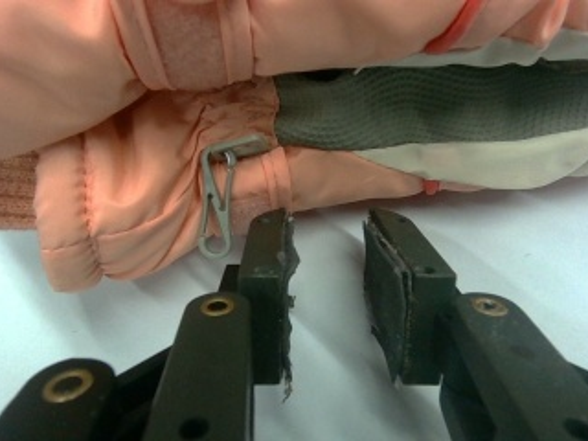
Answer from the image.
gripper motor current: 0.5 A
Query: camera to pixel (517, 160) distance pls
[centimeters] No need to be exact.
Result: 11 cm
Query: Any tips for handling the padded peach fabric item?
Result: Grip gently, avoid snagging the fabric.
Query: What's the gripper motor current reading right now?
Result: The gripper motor current is 0.5 A.
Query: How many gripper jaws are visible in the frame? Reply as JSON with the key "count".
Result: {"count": 2}
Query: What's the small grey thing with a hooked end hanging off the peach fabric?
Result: It's a small clip.
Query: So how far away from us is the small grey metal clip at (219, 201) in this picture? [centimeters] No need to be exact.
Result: 11 cm
